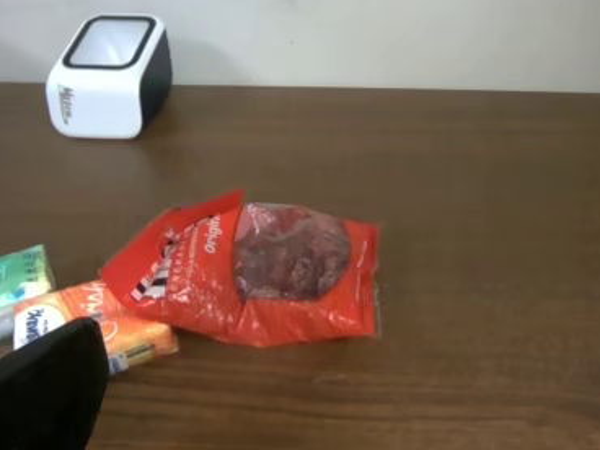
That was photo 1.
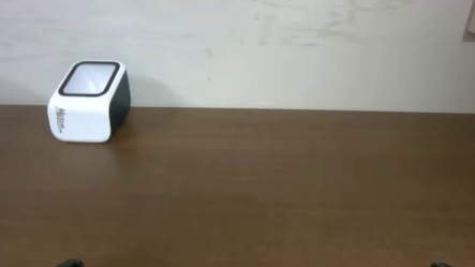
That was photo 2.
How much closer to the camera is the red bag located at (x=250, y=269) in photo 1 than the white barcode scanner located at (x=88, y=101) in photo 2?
179 millimetres
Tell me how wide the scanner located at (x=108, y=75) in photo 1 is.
122 millimetres
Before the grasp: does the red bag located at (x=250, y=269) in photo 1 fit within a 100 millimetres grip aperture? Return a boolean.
True
